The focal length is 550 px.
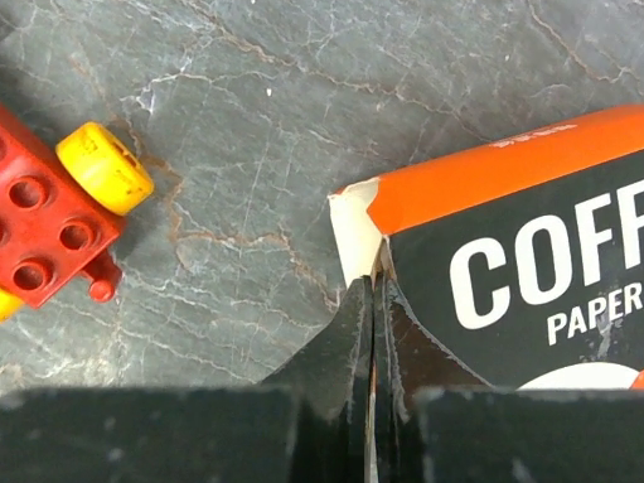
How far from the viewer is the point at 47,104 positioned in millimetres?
174

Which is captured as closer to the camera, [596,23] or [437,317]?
[437,317]

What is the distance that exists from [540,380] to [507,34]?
12.7 centimetres

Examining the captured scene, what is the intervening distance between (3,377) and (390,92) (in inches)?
6.40

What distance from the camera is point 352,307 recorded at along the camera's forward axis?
118mm

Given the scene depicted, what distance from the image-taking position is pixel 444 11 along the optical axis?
0.632ft

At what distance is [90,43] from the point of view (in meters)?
0.173

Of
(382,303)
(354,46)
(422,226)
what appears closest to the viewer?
(382,303)

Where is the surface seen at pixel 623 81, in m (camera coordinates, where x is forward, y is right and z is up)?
(0.215, 0.127, 0.067)

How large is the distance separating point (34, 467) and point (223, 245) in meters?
0.164

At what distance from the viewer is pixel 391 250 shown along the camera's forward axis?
14.5 centimetres

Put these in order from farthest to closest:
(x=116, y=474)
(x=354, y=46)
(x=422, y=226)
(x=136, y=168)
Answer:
(x=354, y=46), (x=136, y=168), (x=422, y=226), (x=116, y=474)

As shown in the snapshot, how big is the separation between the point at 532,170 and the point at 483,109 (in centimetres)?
5.9

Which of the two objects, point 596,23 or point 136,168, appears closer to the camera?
point 136,168

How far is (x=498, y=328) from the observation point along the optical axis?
0.159 meters

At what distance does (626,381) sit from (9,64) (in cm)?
21.9

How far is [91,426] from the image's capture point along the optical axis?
1.35 inches

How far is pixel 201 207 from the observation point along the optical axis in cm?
19.1

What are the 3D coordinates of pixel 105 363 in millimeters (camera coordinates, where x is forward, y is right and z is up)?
(198, -74, -42)

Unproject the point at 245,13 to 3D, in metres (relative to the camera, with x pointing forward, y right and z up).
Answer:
(0.179, -0.025, 0.075)

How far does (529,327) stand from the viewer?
16.1 centimetres

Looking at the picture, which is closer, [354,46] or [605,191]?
[605,191]

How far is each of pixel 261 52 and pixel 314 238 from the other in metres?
0.067
